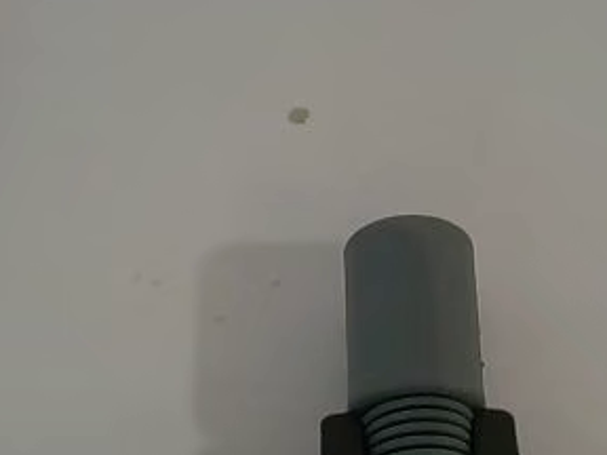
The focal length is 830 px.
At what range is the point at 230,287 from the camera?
0.670 feet

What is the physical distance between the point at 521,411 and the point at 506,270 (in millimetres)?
36

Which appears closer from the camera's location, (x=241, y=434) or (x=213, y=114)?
(x=241, y=434)

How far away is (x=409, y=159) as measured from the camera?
0.716 ft

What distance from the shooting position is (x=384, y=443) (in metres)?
0.16

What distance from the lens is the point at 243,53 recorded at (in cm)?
24.6

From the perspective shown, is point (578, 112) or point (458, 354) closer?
point (458, 354)

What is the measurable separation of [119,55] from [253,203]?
6.7cm

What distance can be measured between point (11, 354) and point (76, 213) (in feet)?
0.13

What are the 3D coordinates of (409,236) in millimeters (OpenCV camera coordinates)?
(23, 2, 177)

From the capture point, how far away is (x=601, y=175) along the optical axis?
208mm

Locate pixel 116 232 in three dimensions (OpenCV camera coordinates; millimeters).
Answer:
(-47, 2, 217)

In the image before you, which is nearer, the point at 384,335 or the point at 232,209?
the point at 384,335

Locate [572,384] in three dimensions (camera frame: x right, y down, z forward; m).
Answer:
(0.061, 0.035, 0.180)

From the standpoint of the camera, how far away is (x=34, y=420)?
7.56 inches

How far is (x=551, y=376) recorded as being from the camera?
18.1 centimetres

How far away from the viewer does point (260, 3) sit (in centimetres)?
25.6

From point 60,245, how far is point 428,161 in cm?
9.6

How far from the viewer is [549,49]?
0.763 ft

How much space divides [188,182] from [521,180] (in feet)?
0.28

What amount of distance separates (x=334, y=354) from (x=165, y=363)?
40mm
